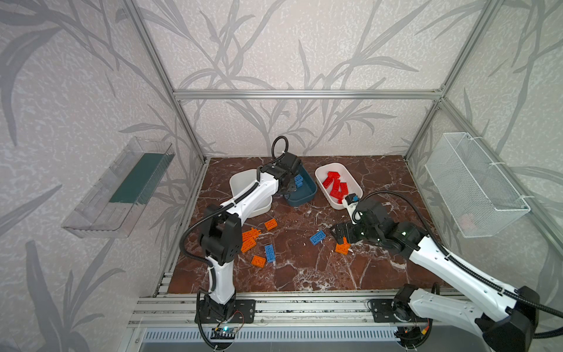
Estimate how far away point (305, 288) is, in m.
0.80
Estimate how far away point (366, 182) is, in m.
1.12
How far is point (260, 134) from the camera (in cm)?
115.8
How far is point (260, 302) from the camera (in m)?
0.78
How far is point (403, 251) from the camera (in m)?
0.52
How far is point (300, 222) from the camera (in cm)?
97.2
